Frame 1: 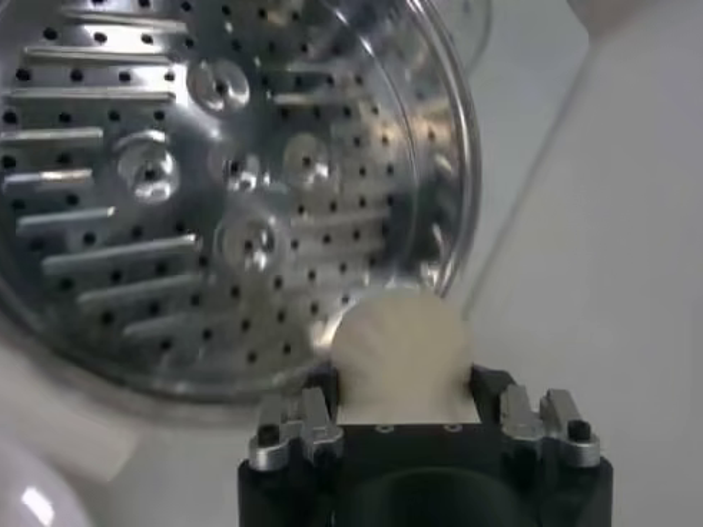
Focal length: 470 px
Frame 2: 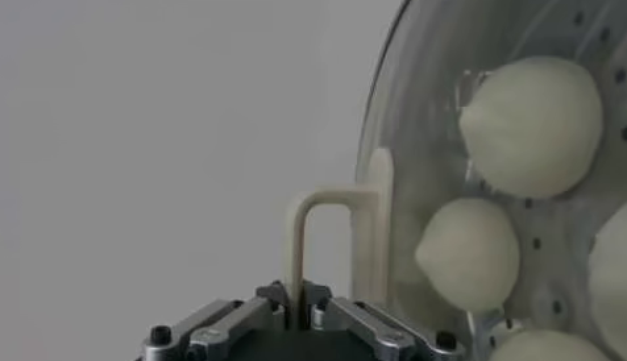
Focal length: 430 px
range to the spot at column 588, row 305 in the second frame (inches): 9.2
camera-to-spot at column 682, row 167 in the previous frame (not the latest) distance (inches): 17.9
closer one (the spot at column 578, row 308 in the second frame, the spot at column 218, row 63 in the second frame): spot at column 578, row 308 in the second frame
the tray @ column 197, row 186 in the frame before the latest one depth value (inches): 12.1
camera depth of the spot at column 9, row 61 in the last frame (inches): 17.9
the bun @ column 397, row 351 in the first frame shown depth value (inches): 8.9
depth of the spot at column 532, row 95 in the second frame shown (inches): 8.8
